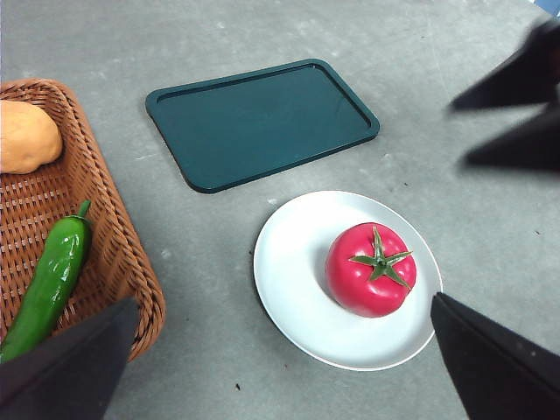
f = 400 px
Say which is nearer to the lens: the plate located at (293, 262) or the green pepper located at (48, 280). green pepper
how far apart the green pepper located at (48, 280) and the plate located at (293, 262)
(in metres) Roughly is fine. 0.21
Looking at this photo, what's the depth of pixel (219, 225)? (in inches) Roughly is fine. 16
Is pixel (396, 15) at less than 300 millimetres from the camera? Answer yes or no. no
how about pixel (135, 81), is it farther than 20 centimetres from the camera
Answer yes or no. yes
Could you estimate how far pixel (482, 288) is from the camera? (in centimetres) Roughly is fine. 42
